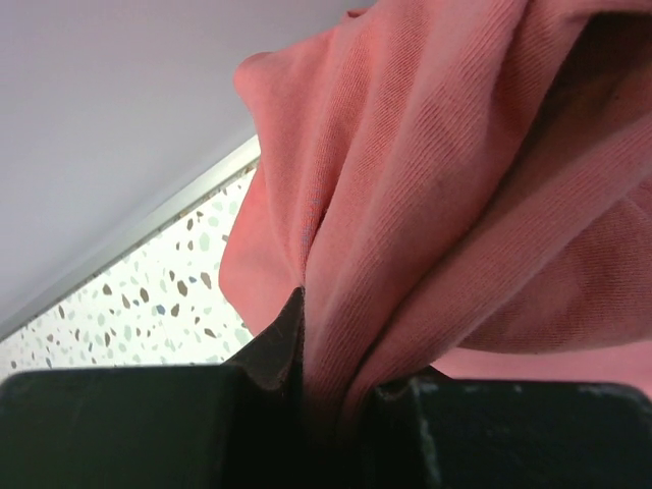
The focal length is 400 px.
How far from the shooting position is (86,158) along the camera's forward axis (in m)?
0.305

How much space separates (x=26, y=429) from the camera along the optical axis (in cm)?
3.1

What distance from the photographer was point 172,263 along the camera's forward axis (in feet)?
1.488

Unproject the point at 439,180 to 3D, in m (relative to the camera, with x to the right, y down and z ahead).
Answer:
(0.020, -0.014, 0.078)

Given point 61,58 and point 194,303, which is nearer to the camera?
point 61,58

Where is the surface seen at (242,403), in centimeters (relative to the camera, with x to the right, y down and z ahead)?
(-0.8, 1.3, 3.4)

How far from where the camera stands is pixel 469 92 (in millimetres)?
77

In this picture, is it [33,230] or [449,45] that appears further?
[33,230]

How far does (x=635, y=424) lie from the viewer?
0.101ft

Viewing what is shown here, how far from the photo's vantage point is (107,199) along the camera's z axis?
385mm

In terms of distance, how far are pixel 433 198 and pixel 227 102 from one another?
26.8 cm

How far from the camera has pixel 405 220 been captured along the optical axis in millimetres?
78

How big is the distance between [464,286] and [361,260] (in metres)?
0.021

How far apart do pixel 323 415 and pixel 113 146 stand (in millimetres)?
303

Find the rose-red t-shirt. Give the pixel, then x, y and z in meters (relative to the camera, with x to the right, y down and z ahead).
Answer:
(438,183), at (0.020, -0.013, 0.078)

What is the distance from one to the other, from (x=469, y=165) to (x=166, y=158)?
1.089ft

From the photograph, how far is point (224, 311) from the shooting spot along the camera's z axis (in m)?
0.421

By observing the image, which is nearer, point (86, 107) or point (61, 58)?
point (61, 58)
